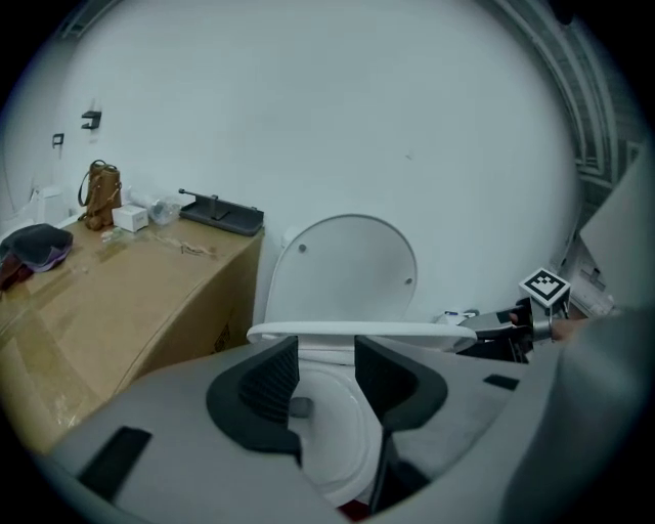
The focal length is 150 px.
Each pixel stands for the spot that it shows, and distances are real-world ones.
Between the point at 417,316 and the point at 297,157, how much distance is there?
92.5 cm

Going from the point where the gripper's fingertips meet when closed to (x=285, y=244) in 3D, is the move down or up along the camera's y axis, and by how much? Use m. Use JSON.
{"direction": "up", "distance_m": 0.091}

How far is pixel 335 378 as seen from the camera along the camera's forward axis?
0.379m

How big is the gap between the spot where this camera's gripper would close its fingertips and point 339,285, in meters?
0.246

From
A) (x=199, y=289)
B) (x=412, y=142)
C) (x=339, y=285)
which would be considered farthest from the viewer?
(x=412, y=142)

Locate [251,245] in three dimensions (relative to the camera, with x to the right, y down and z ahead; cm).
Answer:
(-21.5, -4.7, 41.8)

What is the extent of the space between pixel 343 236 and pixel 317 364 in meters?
0.359

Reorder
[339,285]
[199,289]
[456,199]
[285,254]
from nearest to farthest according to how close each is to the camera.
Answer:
[199,289] → [285,254] → [339,285] → [456,199]

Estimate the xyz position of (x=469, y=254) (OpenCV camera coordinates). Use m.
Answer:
(0.700, -0.034, 0.600)

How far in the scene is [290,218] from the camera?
509mm

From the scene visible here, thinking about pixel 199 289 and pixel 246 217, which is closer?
pixel 199 289

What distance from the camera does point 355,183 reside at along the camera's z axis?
18.37 inches

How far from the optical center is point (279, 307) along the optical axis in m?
0.360

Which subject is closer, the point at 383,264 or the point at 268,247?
the point at 383,264

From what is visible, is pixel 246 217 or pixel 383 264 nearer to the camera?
pixel 383 264

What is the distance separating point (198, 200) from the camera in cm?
45.0

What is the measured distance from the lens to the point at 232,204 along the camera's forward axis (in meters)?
0.467

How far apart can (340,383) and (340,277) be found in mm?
311

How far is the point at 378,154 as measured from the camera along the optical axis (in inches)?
16.71

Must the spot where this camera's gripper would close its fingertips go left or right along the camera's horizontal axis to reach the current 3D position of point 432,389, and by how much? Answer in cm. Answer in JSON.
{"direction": "right", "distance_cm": 2.8}

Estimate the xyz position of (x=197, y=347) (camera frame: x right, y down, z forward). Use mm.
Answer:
(-245, 164, 220)

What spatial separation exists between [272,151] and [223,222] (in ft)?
0.884

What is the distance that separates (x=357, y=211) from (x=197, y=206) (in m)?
0.579

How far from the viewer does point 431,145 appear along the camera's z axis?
40.4cm

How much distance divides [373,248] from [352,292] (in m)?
0.115

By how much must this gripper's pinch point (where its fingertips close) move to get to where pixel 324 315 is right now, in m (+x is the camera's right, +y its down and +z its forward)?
(-0.012, 0.087, 0.274)

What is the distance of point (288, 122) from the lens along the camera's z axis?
370mm
